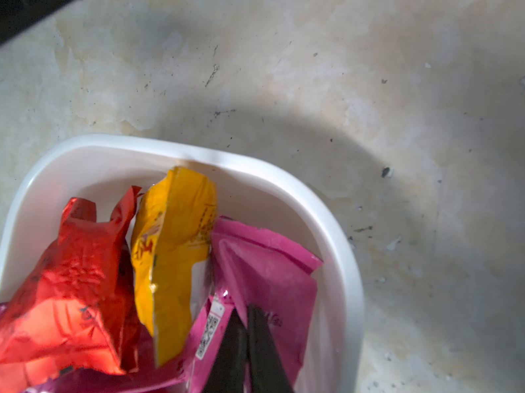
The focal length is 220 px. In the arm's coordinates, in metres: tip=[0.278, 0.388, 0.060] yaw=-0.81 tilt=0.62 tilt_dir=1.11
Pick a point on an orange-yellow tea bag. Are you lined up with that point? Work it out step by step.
Orange-yellow tea bag: pixel (176, 216)
Where the gripper would land if it went straight down: (253, 289)
Gap right in the image ≈ -0.017 m
Gap up in the image ≈ 0.041 m
Image right, in the arm's axes = (cos(yaw), sin(yaw)) = (cos(-0.81), sin(-0.81)) = (0.689, -0.724)
Image up, in the arm's axes = (-sin(yaw), cos(yaw)) = (0.724, 0.689)
Move = gap right × image right + gap up × image up = -0.017 × (0.689, -0.724) + 0.041 × (0.724, 0.689) = (0.018, 0.041) m
Target = tip + move = (0.278, 0.388) + (0.018, 0.041) = (0.296, 0.429) m
Distance to move = √(0.018² + 0.041²) = 0.045 m
Lined up (within 0.02 m)? 0.045 ≥ 0.02, so no
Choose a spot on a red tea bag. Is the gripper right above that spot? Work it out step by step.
Red tea bag: pixel (68, 323)
Where the gripper would land if it went straight down: (253, 289)
Gap right in the image ≈ -0.053 m
Gap up in the image ≈ 0.005 m, after correcting for the viewing angle (in raw pixels, the point is below the landing spot)
Image right, in the arm's axes = (cos(yaw), sin(yaw)) = (cos(-0.81), sin(-0.81)) = (0.689, -0.724)
Image up, in the arm's axes = (-sin(yaw), cos(yaw)) = (0.724, 0.689)
Move = gap right × image right + gap up × image up = -0.053 × (0.689, -0.724) + 0.005 × (0.724, 0.689) = (-0.033, 0.042) m
Target = tip + move = (0.278, 0.388) + (-0.033, 0.042) = (0.245, 0.430) m
Distance to move = √((-0.033)² + 0.042²) = 0.053 m
Lined up (within 0.02 m)? 0.053 ≥ 0.02, so no
